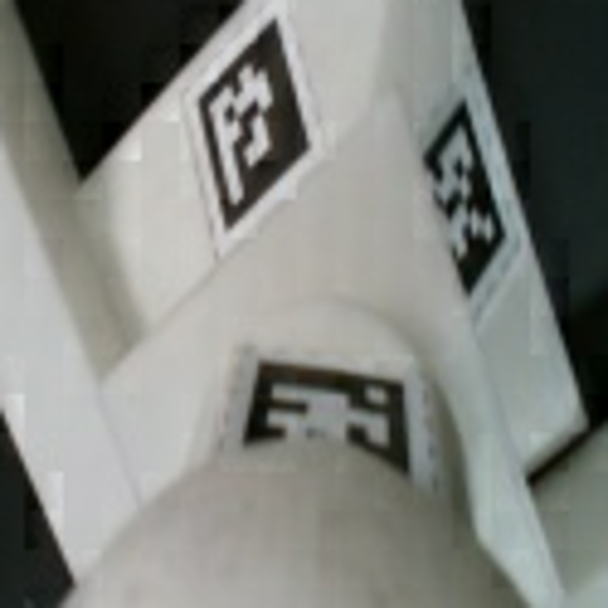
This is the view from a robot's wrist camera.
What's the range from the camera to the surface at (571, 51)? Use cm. 17.4 centimeters.
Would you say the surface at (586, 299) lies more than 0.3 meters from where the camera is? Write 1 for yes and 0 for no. 0
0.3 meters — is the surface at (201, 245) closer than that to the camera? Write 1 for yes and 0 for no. 1
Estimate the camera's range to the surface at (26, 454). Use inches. 6.3 inches.
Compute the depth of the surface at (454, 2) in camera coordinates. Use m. 0.165 meters.
